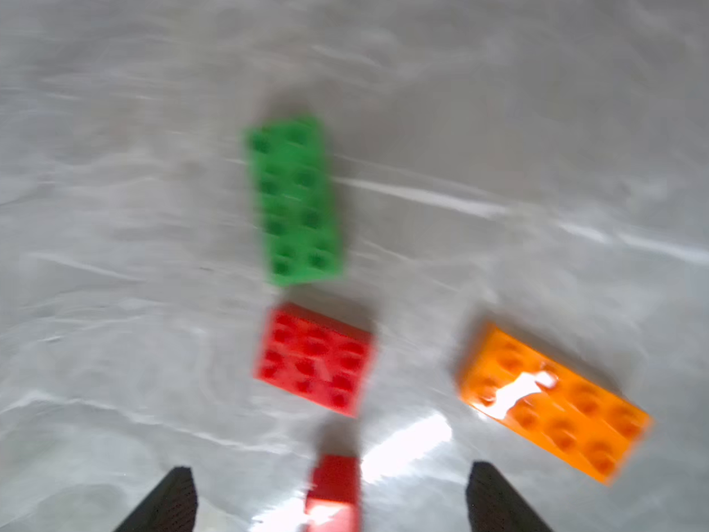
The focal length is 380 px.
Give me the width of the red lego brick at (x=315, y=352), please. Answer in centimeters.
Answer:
Best guess: 4.7 cm.
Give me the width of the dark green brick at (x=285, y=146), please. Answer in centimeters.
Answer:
Best guess: 3.3 cm.
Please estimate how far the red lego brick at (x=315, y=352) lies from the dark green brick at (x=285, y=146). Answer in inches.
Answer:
Around 3.3 in, point to point.
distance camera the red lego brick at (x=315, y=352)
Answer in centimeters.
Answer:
16.6 cm or so.
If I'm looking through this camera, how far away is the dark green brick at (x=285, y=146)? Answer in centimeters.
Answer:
The depth is 15.8 cm.
